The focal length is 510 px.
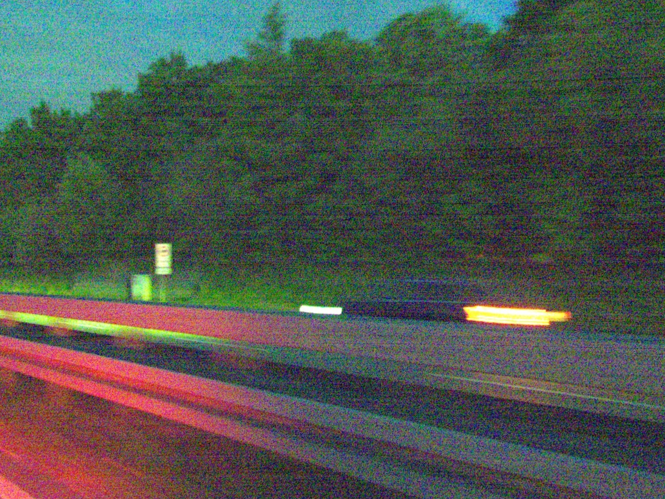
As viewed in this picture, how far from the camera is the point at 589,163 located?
715 inches

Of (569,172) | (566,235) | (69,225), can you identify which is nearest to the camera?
(566,235)

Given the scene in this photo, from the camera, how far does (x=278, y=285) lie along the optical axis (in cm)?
2452

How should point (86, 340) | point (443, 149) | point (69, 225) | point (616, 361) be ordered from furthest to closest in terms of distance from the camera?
1. point (69, 225)
2. point (443, 149)
3. point (86, 340)
4. point (616, 361)

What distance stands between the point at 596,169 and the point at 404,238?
7.48 m

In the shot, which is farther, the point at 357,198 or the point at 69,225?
the point at 69,225

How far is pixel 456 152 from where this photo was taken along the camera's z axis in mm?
20873

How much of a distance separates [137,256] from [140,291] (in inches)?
231

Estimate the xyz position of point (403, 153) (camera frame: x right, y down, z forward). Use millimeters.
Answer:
(2665, -3574, 20198)

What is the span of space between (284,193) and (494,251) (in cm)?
1038

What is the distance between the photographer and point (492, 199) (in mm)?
20504

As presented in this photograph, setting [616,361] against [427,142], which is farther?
[427,142]

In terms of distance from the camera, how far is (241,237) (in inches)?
1104

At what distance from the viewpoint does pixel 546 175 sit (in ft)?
60.1

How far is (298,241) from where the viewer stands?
26.5 m

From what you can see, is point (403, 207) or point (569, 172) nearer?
point (569, 172)

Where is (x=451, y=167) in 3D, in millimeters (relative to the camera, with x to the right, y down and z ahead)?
(4976, -3356, 22467)

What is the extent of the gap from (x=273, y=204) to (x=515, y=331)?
60.6ft

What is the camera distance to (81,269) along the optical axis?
3768 cm

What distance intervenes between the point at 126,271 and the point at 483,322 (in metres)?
28.7

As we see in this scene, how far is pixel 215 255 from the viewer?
28.7 meters

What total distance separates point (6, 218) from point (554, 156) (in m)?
48.3

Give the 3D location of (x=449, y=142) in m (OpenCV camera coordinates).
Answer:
(4.25, -3.83, 19.54)
